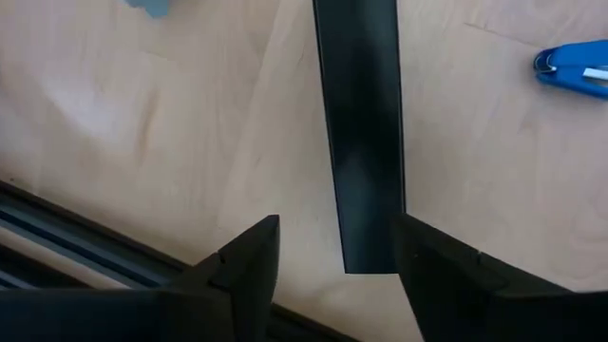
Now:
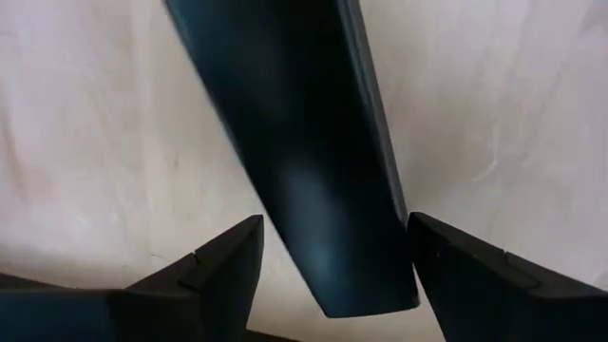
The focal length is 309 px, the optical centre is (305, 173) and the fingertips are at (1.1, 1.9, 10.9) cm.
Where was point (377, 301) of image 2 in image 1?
[380, 264]
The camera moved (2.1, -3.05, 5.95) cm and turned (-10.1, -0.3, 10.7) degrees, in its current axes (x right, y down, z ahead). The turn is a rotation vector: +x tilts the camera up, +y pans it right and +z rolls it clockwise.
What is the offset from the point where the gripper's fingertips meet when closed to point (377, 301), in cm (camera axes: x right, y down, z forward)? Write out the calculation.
Same point in image 1: (380, 264)
Lens distortion: small
Without the rotation = (380, 264) rotated by (10.1, 0.3, -10.7) degrees = (390, 193)
Disparity in y = 193 - 301 = -108 px
Pixels from centre = 193 - 173 = 20 px
Depth = (focal length * move down - pixels from centre * move ahead) / disparity = (309 * (-3.05) - 20 * 5.95) / (-108) = (-942.45 - 119) / (-108) = -1061.45 / (-108) = 9.8 cm
Right of the camera = (x - centre x) * depth / focal length = (377 - 305) * 9.8 / 309 = 2.3 cm
Down from the camera = (y - centre y) * depth / focal length = (301 - 173) * 9.8 / 309 = 4.1 cm
Offset = (right, down, depth) - fingertips = (2.3, 4.1, 9.8) - (1.1, 1.9, 10.9) = (1.2, 2.2, -1.1) cm
Would closing now pinch that exact spot? maybe
